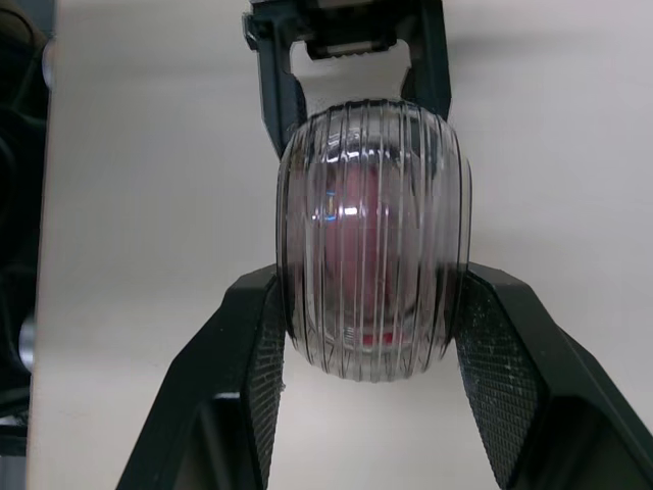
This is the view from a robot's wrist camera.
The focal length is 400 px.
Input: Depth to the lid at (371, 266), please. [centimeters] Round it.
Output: Around 8cm
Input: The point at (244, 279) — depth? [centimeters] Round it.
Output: Around 9cm
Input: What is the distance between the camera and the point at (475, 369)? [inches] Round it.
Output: Around 3in
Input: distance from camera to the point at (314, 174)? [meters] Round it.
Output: Around 0.08m
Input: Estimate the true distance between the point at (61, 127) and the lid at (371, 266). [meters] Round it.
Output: Around 0.24m
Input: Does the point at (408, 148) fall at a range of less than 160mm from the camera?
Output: Yes
